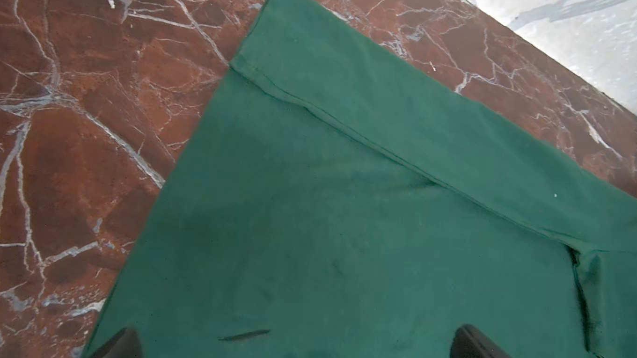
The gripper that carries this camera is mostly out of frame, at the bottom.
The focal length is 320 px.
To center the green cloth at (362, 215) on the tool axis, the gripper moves 0.056 m to the right and 0.062 m down.
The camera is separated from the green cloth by 0.259 m.
